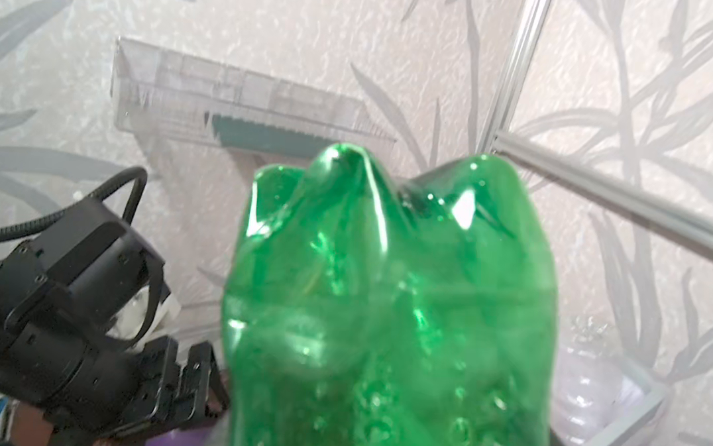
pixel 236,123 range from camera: 60.5 centimetres
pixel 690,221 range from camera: 57.8 centimetres
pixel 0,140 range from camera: 52.6 centimetres
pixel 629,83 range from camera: 65.9 centimetres
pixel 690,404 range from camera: 60.6 centimetres
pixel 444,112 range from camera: 80.3 centimetres
